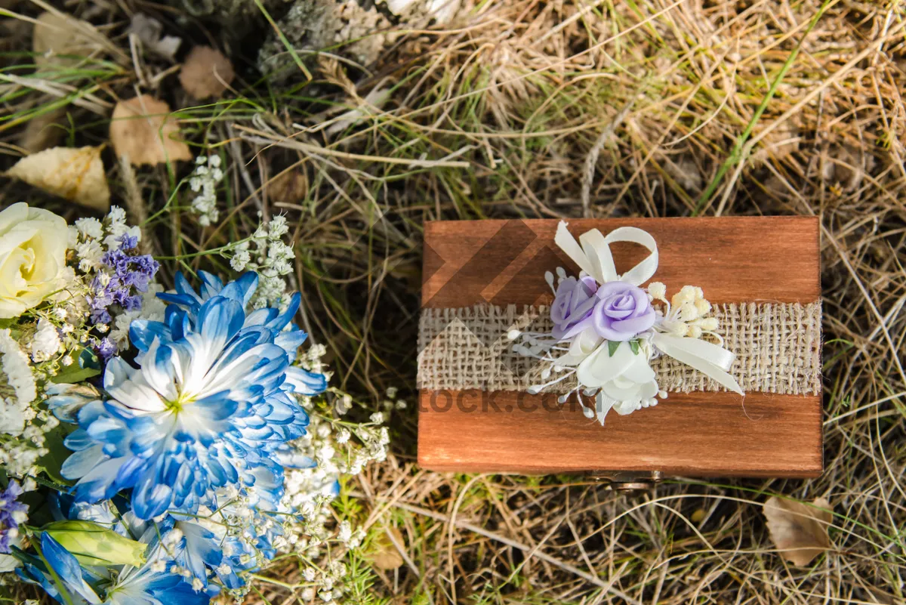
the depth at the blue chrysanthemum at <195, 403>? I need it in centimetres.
About 33.9 centimetres.
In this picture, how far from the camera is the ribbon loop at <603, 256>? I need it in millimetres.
About 382 millimetres.
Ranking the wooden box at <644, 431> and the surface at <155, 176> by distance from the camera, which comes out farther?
The surface at <155, 176>.
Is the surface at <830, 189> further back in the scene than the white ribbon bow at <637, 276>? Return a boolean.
True
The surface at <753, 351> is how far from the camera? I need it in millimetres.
About 399 millimetres.
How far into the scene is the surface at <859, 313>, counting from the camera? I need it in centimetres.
About 47.1 centimetres.
